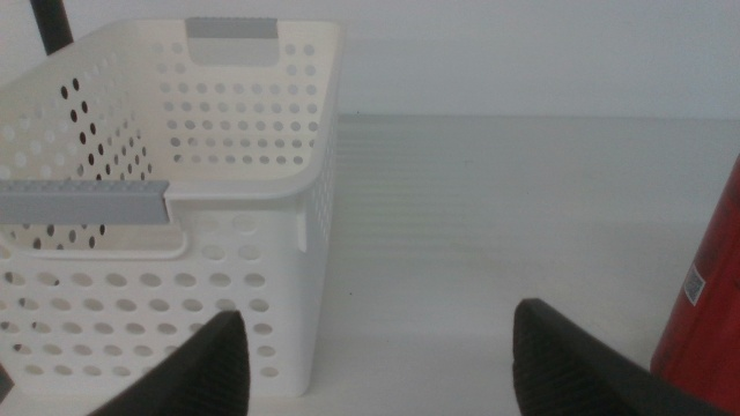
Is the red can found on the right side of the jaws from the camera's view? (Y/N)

Y

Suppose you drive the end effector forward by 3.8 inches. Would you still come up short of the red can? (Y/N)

Y

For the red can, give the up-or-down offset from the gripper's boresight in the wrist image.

Down 4.0 inches

